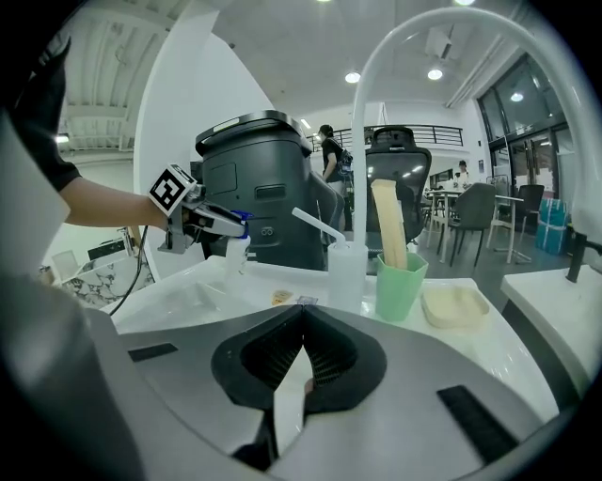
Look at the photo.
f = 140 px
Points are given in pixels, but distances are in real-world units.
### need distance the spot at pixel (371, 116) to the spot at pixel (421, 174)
604.4 cm

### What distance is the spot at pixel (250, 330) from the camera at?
6.6 cm

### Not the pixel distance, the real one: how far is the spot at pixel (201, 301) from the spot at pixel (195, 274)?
8.3 cm

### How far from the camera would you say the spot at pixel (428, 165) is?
73.2 cm

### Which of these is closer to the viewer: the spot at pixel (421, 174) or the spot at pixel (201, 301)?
the spot at pixel (201, 301)

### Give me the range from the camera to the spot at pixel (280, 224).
58.1 cm

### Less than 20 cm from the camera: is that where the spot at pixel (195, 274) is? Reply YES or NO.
NO

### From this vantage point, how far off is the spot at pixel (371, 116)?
439.2 cm

